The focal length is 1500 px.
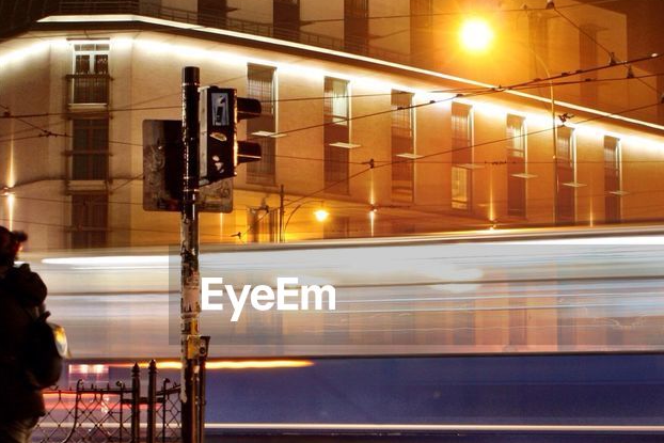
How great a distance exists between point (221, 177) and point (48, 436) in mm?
6957

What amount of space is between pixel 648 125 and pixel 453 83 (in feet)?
44.7

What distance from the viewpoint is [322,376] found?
62.8 feet

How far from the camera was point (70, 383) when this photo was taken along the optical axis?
2038 cm

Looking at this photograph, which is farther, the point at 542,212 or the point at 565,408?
the point at 542,212

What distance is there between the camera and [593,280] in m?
18.2

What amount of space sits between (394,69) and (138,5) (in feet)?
33.4

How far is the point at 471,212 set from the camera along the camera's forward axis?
191 feet

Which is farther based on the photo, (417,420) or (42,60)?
(42,60)

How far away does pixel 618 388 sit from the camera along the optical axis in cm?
1771

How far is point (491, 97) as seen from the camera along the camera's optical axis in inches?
2314

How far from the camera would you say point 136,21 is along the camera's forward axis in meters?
50.7

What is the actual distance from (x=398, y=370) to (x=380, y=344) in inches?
16.9

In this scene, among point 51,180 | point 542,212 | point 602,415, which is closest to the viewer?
point 602,415

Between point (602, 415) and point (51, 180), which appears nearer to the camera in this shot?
point (602, 415)

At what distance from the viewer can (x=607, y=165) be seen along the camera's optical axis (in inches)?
2555

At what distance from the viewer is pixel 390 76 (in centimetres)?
5588

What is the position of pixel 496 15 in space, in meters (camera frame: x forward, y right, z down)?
(57.73, 6.31, -7.86)

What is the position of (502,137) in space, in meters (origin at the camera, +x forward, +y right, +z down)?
(59.47, 6.73, -3.33)

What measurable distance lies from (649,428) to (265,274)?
543cm

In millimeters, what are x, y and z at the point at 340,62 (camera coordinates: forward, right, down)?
(54855, 296, -5755)

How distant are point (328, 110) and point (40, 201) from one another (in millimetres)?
10917

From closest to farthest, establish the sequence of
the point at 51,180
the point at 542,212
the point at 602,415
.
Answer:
the point at 602,415 < the point at 51,180 < the point at 542,212
